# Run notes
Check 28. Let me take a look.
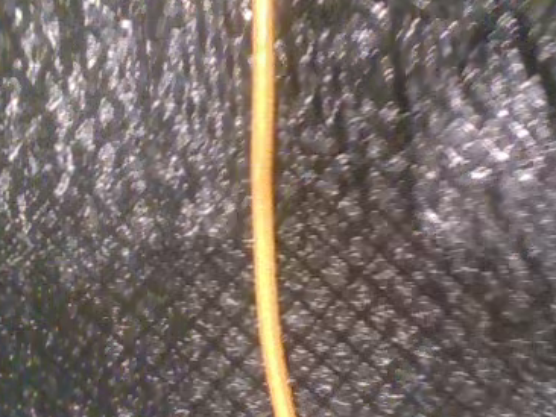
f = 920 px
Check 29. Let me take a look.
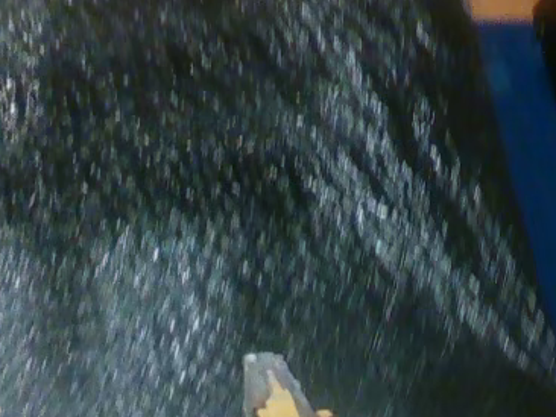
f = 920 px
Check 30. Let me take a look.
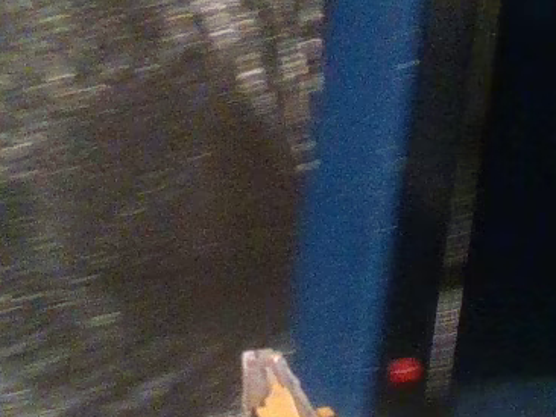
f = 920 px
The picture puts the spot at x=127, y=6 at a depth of 291 millimeters.
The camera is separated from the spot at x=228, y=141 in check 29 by 494 millimeters.
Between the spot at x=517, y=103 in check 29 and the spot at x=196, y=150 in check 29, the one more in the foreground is the spot at x=196, y=150 in check 29.
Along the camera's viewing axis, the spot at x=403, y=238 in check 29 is 496 millimeters out.
